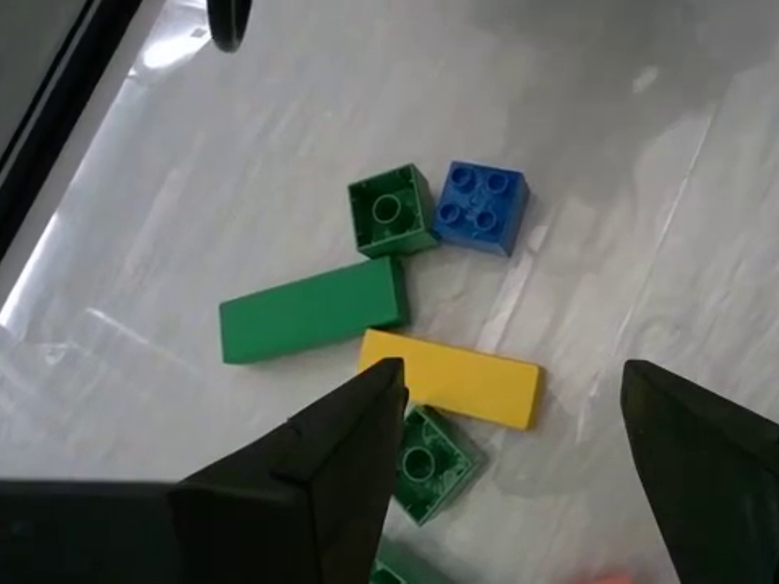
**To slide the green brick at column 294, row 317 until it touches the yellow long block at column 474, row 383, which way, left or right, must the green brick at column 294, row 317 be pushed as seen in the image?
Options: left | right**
right

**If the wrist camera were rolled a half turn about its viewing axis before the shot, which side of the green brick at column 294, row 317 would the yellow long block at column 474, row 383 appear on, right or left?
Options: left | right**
left

